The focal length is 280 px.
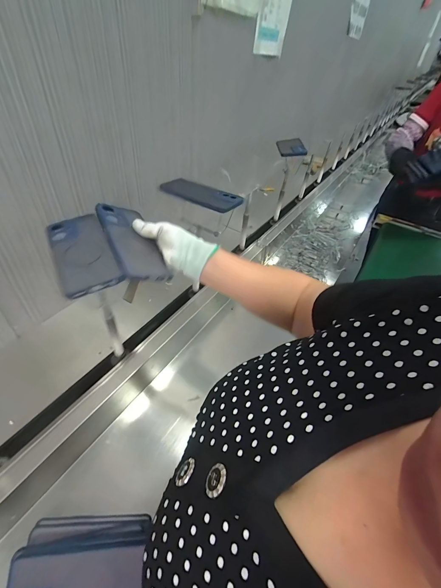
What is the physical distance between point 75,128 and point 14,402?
559 mm

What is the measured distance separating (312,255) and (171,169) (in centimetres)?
56.7

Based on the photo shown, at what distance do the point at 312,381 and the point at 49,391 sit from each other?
2.069 ft

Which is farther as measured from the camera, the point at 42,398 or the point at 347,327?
the point at 42,398

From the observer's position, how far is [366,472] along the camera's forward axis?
0.176 metres

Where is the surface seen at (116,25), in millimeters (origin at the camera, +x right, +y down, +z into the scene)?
(-191, -493, 518)

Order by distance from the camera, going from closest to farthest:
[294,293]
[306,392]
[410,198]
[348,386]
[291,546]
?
1. [291,546]
2. [348,386]
3. [306,392]
4. [294,293]
5. [410,198]

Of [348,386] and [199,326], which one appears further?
[199,326]

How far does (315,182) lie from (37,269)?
1.236m

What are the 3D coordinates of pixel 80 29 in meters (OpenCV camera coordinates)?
(-0.234, -0.441, 0.470)

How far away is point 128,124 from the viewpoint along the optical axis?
0.643 meters

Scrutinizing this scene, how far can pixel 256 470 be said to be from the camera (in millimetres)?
223

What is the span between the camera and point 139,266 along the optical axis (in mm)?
401

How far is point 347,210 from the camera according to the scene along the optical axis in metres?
1.313

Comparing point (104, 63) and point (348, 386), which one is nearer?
point (348, 386)

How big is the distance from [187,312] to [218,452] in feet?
1.808

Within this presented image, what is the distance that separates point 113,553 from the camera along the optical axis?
36.1 cm

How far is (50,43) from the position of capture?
44.5 cm

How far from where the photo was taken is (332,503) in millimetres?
179

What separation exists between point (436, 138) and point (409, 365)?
123.7cm

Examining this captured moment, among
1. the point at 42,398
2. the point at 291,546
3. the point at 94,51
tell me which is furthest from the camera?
the point at 42,398

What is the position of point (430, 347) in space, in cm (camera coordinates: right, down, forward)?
(14.9, 3.8, 20.0)

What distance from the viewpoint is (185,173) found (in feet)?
2.802
